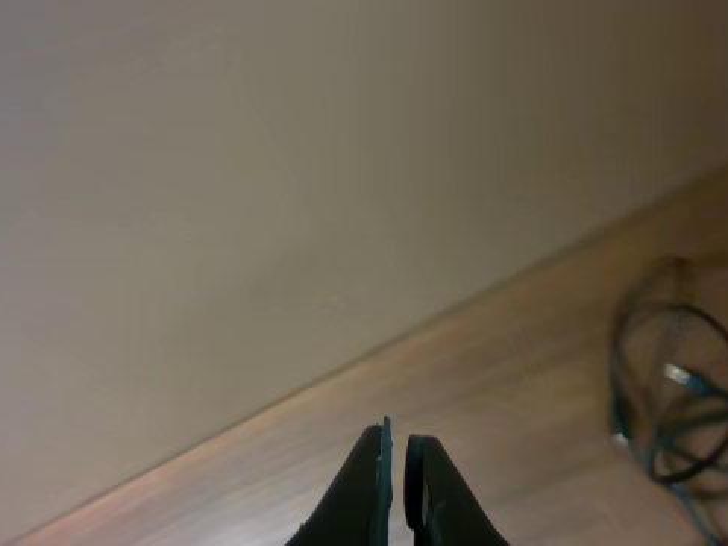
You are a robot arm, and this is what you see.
I need to know if the surface at (267, 425) is closer than 37 cm to the camera.
(a) No
(b) Yes
Answer:
a
whats closer to the camera the surface at (172, 357) or the surface at (660, 135)
(a) the surface at (172, 357)
(b) the surface at (660, 135)
Answer:
b
Which one is closer up, the surface at (296, 222) or the surface at (437, 288)?
(a) the surface at (437, 288)
(b) the surface at (296, 222)
Answer:
b
What's the depth to the surface at (81, 476)?
(a) 75.2 cm
(b) 46.3 cm
Answer:
a
What's the range from the camera to the surface at (381, 251)?
(a) 55.3 cm
(b) 30.7 cm
(c) 99.7 cm
(d) 17.0 cm
Answer:
a
Estimate how far the surface at (296, 222) lies from the surface at (381, 251) in the physical scene.
(a) 23.0 cm
(b) 15.6 cm
(c) 7.2 cm
(d) 10.6 cm
Answer:
d
how far is the surface at (660, 135) from the surface at (267, 425) in real life
(a) 121.6 cm
(b) 61.9 cm
Answer:
b
